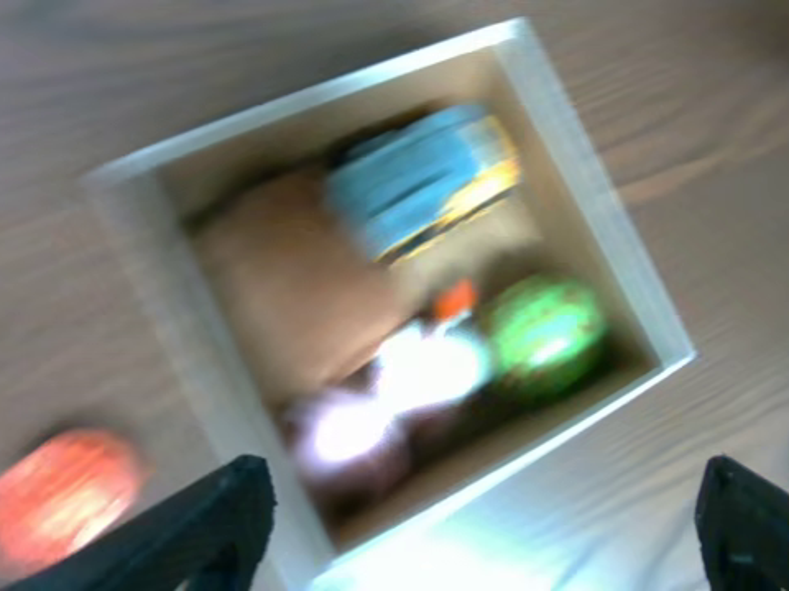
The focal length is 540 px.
1. tool tip to the orange toy seen at 64,493, distance please
262mm
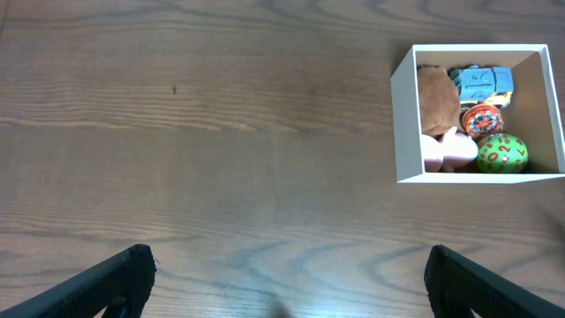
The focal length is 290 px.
2. tool tip to the pink toy seen at 448,154, distance please
420mm
